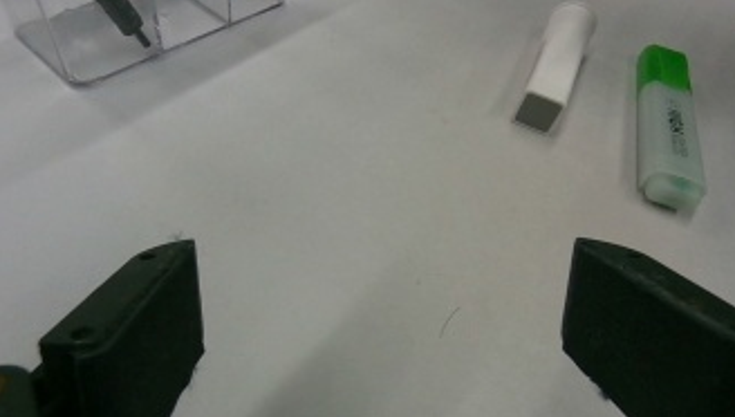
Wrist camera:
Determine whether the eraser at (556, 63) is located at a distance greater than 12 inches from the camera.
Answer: No
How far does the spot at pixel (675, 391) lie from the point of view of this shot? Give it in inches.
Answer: 2.9 inches
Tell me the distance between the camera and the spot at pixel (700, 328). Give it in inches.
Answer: 2.7 inches
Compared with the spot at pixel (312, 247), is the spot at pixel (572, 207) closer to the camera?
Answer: No
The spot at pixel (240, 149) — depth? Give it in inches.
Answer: 8.0 inches
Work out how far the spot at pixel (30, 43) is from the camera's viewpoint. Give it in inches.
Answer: 8.5 inches
